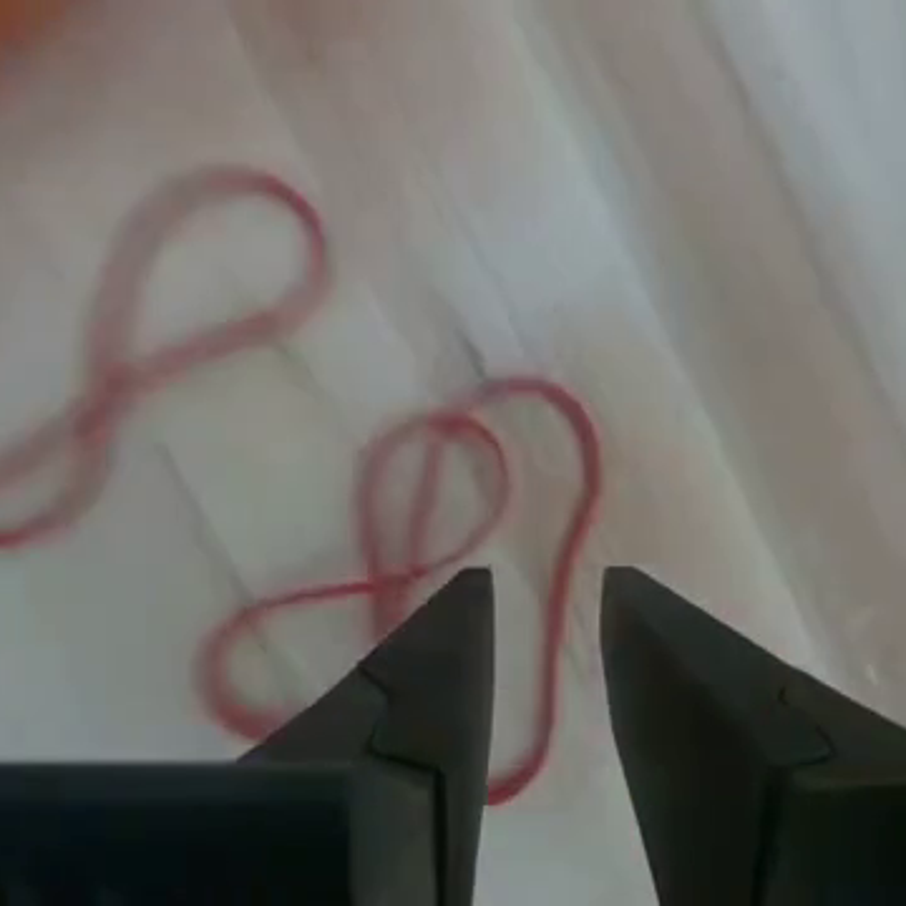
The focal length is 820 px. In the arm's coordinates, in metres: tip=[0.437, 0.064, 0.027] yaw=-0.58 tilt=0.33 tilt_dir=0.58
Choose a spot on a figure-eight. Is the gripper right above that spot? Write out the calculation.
Figure-eight: at (416, 567)
Spot straight below the gripper: (505, 547)
Gap right in the image: about -0.016 m
Gap up in the image: about -0.003 m
Image right, in the arm's axes = (cos(yaw), sin(yaw)) = (cos(-0.58), sin(-0.58)) = (0.836, -0.548)
Image up, in the arm's axes = (-sin(yaw), cos(yaw)) = (0.548, 0.836)
Move = gap right * image right + gap up * image up = -0.016 * (0.836, -0.548) + (-0.003) * (0.548, 0.836) = (-0.015, 0.006) m
Goal = tip + move = (0.437, 0.064) + (-0.015, 0.006) = (0.422, 0.070) m
Length of the move = sqrt((-0.015)^2 + 0.006^2) = 0.016 m
Lined up (within 0.02 m)? 0.016 < 0.02, so yes
